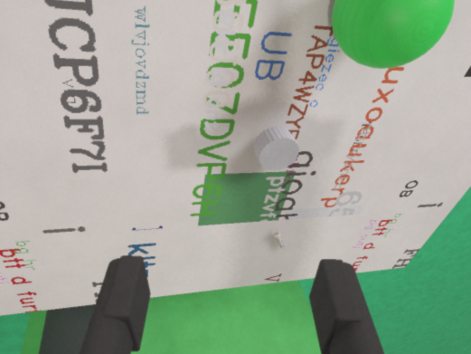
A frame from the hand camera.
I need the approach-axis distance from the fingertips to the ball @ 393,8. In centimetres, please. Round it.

9 centimetres.

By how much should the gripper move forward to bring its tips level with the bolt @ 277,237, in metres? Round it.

0.14 metres.

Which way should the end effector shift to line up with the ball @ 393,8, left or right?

Right.

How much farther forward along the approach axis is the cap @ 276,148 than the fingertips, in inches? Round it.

5 inches.

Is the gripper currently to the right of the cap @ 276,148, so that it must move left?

No.

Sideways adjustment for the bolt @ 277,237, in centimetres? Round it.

5 centimetres right.

